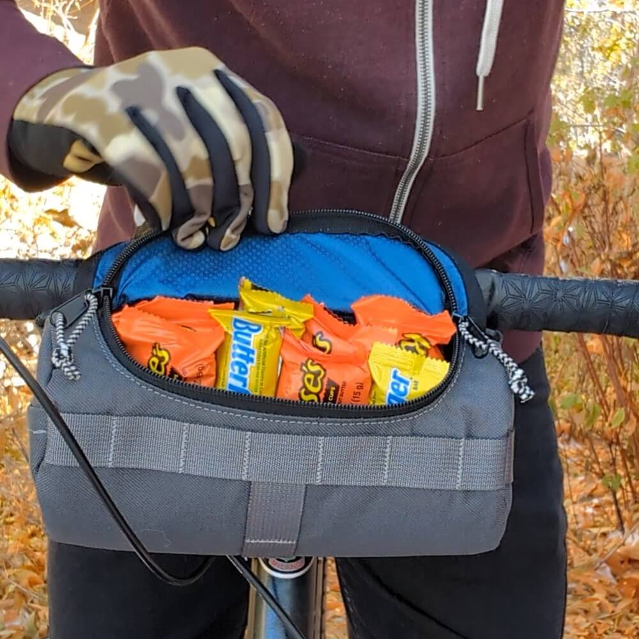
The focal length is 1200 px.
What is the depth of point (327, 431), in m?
0.616
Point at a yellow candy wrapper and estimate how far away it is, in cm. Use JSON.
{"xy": [248, 352], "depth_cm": 63.5}
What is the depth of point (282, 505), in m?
0.617
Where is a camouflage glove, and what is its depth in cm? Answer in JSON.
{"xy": [164, 143], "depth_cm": 59.7}
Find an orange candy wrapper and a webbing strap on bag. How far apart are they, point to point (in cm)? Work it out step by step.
Orange candy wrapper: at (170, 344), depth ≈ 63.0 cm
Webbing strap on bag: at (292, 451), depth ≈ 61.2 cm
Difference in the image plane ≈ 8.5 cm
Depth difference = 63.0 - 61.2 = 1.8 cm
Straight-line distance = √(difference in the image plane² + depth difference²) = √(8.5² + 1.8²) = 8.7 cm
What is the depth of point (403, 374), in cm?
64.0
